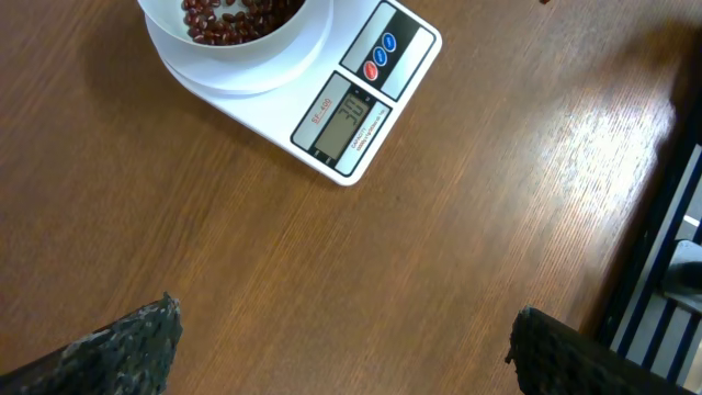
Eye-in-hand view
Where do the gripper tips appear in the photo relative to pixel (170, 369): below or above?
above
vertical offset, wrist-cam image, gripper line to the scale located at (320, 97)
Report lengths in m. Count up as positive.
0.021
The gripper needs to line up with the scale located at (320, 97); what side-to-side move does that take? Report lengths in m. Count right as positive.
-0.024
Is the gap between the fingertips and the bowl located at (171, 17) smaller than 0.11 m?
no
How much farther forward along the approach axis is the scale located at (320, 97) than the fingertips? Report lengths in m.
0.215
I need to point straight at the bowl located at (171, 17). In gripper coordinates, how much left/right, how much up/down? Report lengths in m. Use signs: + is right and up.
-0.126, 0.078
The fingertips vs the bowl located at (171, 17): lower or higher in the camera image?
lower
